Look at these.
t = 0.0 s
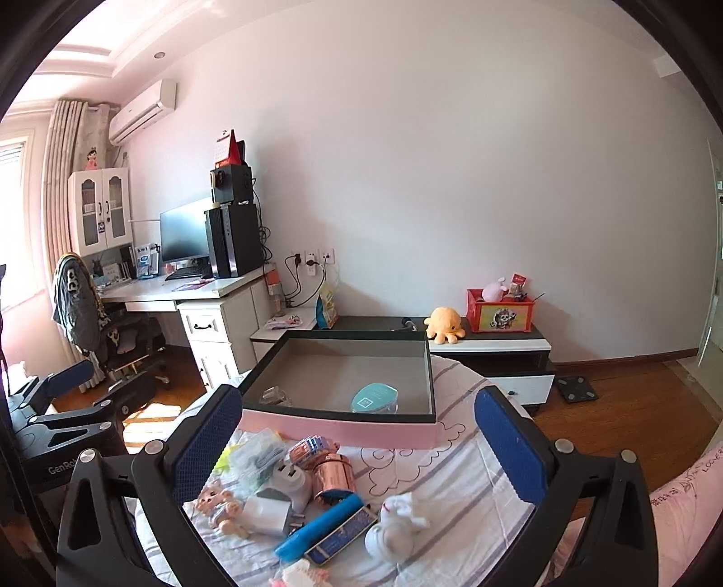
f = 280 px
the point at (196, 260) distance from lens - 1.65 m.
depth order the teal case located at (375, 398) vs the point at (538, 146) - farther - The point at (538, 146).
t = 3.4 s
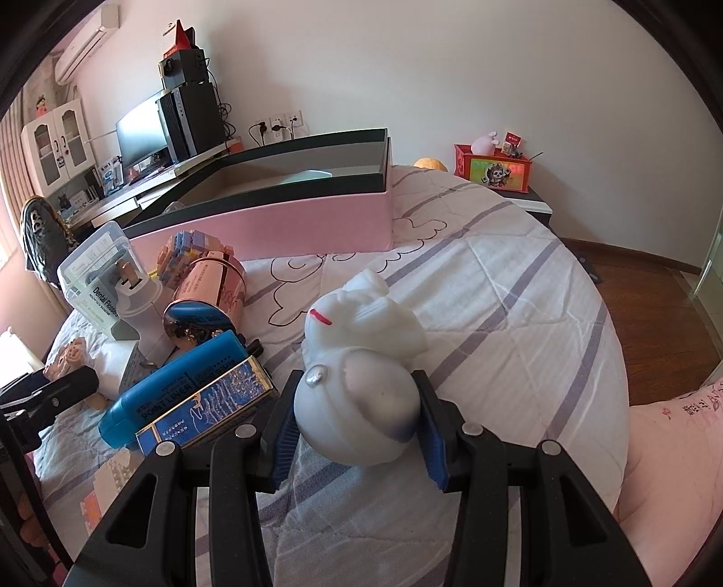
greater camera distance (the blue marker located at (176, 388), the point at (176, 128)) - The point at (176, 128).
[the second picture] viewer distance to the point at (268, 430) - 0.08 m.
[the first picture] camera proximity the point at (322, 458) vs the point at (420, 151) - The point at (322, 458).
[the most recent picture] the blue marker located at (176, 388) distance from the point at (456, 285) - 0.17 m.
